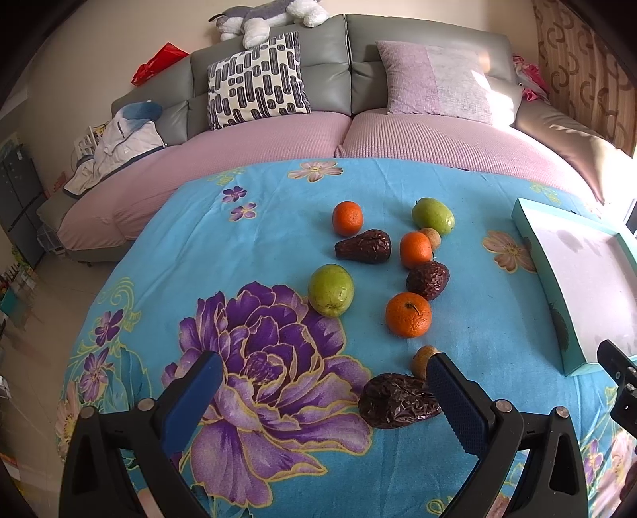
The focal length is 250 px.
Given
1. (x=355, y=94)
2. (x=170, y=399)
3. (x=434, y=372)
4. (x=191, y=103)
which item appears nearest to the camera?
(x=170, y=399)

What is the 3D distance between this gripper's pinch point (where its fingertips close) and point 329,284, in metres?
0.07

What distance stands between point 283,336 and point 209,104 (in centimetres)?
95.8

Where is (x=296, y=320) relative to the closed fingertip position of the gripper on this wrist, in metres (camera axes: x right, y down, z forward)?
(-0.022, -0.002, 0.072)

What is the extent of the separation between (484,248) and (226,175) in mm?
435

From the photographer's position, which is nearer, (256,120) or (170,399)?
(170,399)

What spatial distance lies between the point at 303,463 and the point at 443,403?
4.02 inches

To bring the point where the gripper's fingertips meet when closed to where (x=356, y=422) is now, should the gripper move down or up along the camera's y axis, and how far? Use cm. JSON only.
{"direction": "down", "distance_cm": 6.2}

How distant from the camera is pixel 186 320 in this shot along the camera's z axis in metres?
0.21

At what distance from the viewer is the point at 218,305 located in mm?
219

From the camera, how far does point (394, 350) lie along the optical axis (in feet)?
0.58

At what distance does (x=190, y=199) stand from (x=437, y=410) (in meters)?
0.45

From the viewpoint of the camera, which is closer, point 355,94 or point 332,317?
point 332,317

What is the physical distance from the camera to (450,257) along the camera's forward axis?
0.762 ft

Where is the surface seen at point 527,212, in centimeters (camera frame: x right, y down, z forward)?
(25.8, -8.6, 21.8)

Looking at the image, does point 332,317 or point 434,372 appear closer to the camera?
point 434,372

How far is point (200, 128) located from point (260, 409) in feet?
3.97

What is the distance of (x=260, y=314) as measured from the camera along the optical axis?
207 millimetres

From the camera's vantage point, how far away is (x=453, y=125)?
1.633 feet

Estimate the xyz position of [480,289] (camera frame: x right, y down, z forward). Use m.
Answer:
(0.152, 0.008, 0.200)

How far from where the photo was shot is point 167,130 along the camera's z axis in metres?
0.88

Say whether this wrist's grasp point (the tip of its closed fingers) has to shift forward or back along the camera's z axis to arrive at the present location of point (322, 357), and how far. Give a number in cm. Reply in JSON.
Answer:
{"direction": "forward", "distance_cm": 4.9}

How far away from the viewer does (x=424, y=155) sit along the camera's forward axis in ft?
1.36

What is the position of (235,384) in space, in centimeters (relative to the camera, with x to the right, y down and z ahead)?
(-6.7, 7.9, 16.7)

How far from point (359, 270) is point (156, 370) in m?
0.22

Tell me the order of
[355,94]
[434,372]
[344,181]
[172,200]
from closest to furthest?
1. [434,372]
2. [344,181]
3. [172,200]
4. [355,94]

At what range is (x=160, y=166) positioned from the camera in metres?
0.60
